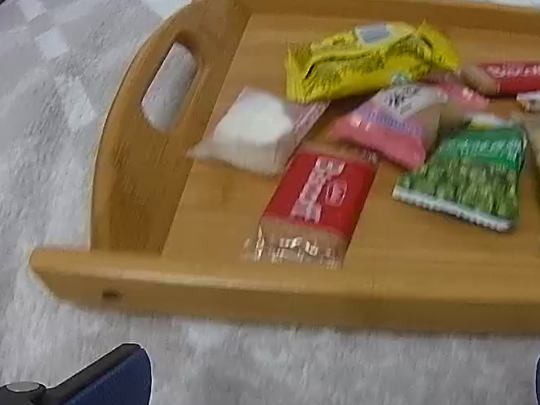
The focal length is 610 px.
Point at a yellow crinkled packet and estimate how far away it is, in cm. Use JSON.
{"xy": [364, 62], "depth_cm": 28.4}
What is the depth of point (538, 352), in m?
0.213
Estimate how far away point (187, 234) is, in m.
0.236
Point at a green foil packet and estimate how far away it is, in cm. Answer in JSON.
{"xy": [463, 175], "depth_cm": 24.2}
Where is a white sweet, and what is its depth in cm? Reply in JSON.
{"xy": [251, 131], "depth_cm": 25.9}
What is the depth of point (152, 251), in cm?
22.4
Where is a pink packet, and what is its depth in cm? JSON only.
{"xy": [389, 119], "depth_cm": 26.5}
